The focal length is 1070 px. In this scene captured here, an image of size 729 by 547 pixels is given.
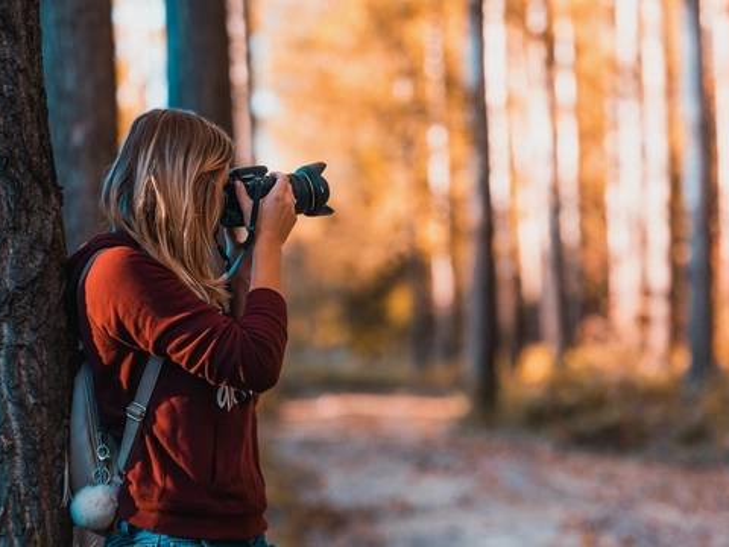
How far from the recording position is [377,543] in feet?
27.3

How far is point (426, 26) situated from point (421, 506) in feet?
54.0

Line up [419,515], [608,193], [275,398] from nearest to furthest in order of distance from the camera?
[419,515] → [275,398] → [608,193]

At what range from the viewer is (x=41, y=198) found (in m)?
2.74

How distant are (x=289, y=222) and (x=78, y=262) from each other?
1.75 ft

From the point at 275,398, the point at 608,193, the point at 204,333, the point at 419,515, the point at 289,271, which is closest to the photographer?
the point at 204,333

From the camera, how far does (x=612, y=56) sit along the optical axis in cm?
2406

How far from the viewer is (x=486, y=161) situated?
1590 centimetres

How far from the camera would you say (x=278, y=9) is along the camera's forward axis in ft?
81.4

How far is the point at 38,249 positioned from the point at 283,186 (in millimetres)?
624

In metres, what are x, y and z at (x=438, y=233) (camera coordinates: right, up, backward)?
(1.80, 0.98, -26.19)

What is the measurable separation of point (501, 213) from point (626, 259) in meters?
2.84

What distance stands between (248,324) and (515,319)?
900 inches

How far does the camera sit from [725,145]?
2104 centimetres

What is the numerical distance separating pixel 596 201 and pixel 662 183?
41.1 feet

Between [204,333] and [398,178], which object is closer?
[204,333]

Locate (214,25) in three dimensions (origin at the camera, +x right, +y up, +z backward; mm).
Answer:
(-981, 1630, -7088)

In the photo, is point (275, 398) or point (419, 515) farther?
point (275, 398)

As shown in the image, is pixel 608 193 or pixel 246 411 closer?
pixel 246 411

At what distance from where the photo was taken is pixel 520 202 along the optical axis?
91.2 ft

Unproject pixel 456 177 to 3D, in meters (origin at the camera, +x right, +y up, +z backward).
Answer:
(2.25, 2.36, -26.20)

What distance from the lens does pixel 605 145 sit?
91.6ft

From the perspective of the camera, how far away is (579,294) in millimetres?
25605
